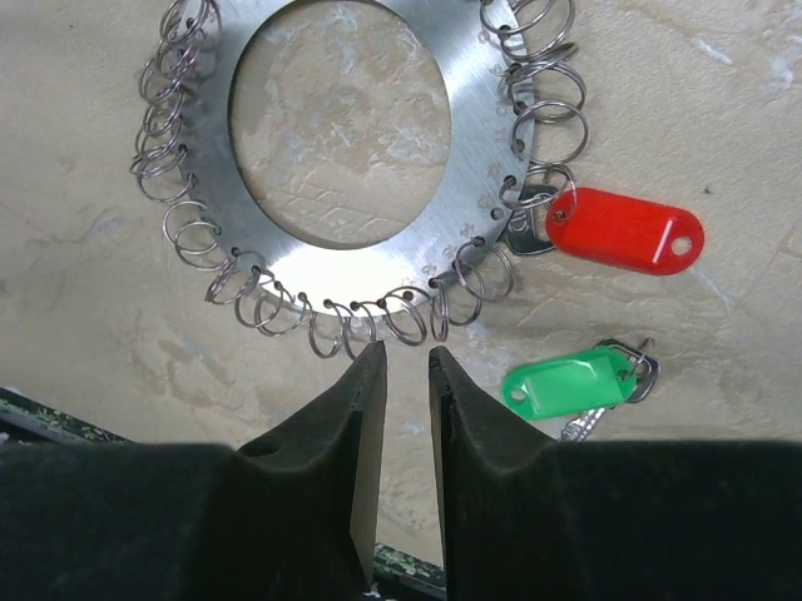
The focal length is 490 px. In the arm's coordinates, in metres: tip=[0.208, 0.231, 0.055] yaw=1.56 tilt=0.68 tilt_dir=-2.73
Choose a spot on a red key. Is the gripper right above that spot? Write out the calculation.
Red key: at (614, 231)
Going straight down, the gripper lands at: (442, 317)
Gap right in the picture ≈ 0.058 m
Gap up in the picture ≈ 0.037 m
Picture right, in the arm's axes = (cos(yaw), sin(yaw)) = (cos(1.56), sin(1.56)) = (0.011, 1.000)
Picture up, in the arm's axes = (-sin(yaw), cos(yaw)) = (-1.000, 0.011)
Move = gap right × picture right + gap up × picture up = 0.058 × (0.011, 1.000) + 0.037 × (-1.000, 0.011) = (-0.036, 0.058) m
Target = tip + move = (0.208, 0.231) + (-0.036, 0.058) = (0.172, 0.289) m
Distance to move = √((-0.036)² + 0.058²) = 0.068 m
Lined up (within 0.02 m)? 0.068 ≥ 0.02, so no
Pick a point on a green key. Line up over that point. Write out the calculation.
Green key: at (597, 378)
Going straight down, the gripper lands at: (442, 317)
Gap right in the picture ≈ 0.057 m
Gap up in the picture ≈ -0.016 m
Picture right, in the arm's axes = (cos(yaw), sin(yaw)) = (cos(1.56), sin(1.56)) = (0.011, 1.000)
Picture up, in the arm's axes = (-sin(yaw), cos(yaw)) = (-1.000, 0.011)
Move = gap right × picture right + gap up × picture up = 0.057 × (0.011, 1.000) + (-0.016) × (-1.000, 0.011) = (0.017, 0.057) m
Target = tip + move = (0.208, 0.231) + (0.017, 0.057) = (0.225, 0.288) m
Distance to move = √(0.017² + 0.057²) = 0.059 m
Already lined up (within 0.02 m)? 0.059 ≥ 0.02, so no
